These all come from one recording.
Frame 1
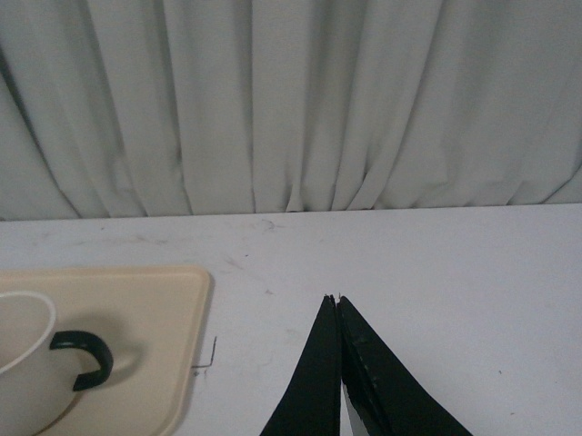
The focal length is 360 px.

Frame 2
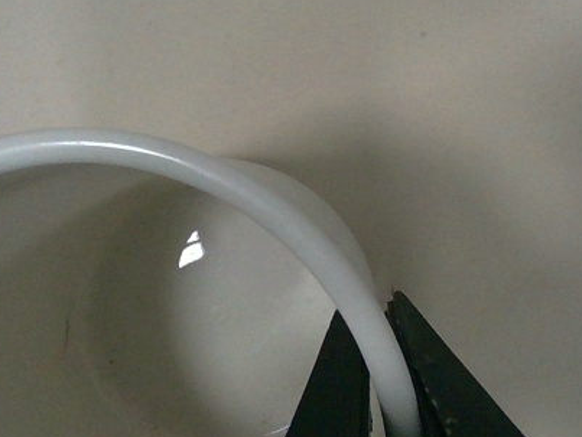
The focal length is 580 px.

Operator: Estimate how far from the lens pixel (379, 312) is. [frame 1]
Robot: 41.1 cm
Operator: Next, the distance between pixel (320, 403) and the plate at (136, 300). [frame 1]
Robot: 41.6 cm
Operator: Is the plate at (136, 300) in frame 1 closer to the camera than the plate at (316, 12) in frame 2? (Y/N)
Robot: N
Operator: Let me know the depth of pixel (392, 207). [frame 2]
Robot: 17.7 cm
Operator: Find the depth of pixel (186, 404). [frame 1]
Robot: 32.1 cm
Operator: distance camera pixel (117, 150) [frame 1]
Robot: 48.1 cm
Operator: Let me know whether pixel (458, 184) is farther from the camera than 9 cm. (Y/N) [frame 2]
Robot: Y
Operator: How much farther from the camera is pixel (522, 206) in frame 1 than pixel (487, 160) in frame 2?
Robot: 42.6 cm
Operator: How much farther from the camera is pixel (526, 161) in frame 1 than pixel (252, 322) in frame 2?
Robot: 36.6 cm
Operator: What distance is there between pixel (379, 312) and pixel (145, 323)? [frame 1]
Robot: 26.0 cm
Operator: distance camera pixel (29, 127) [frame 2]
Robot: 17.4 cm
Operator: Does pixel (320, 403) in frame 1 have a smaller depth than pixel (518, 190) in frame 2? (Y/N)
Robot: Y
